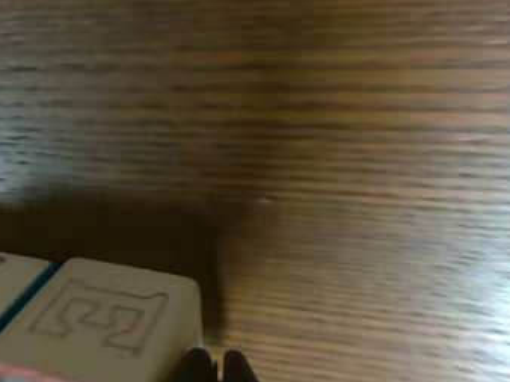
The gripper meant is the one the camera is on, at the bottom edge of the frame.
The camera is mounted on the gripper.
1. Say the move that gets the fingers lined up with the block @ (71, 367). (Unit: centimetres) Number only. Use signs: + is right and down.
[-2.3, -1.1]
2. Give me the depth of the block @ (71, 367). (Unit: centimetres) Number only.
8.1
